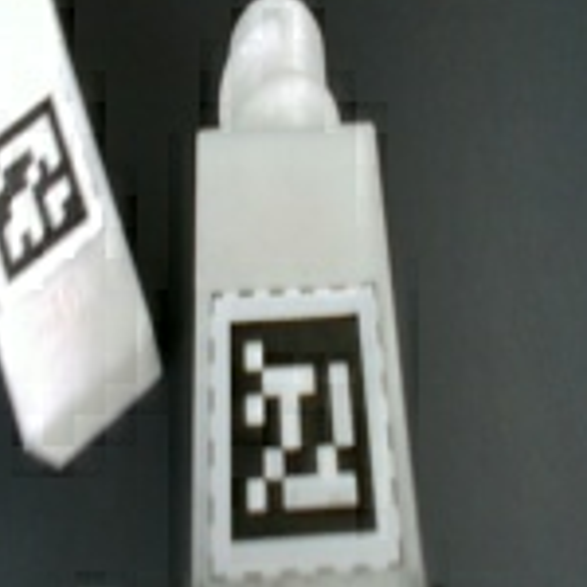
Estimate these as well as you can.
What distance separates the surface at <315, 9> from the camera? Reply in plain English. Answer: In this image, the depth of the surface at <315, 9> is roughly 18.9 centimetres.
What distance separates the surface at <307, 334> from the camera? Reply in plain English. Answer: In this image, the depth of the surface at <307, 334> is roughly 8.8 centimetres.
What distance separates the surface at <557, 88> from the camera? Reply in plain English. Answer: In this image, the depth of the surface at <557, 88> is roughly 19.5 centimetres.
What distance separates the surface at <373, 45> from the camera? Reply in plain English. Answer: In this image, the depth of the surface at <373, 45> is roughly 19.0 centimetres.
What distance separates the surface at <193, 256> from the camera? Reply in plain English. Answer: In this image, the depth of the surface at <193, 256> is roughly 17.3 centimetres.
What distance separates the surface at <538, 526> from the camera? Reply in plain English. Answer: In this image, the depth of the surface at <538, 526> is roughly 17.5 centimetres.
